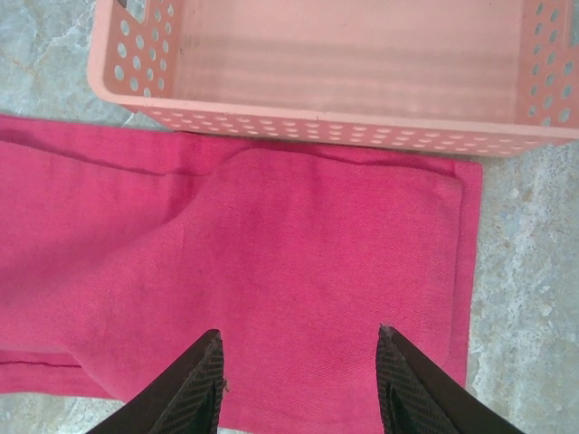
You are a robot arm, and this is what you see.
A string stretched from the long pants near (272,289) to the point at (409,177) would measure 132 mm.
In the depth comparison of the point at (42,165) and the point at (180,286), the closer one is the point at (180,286).
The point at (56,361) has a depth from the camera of 283 mm.
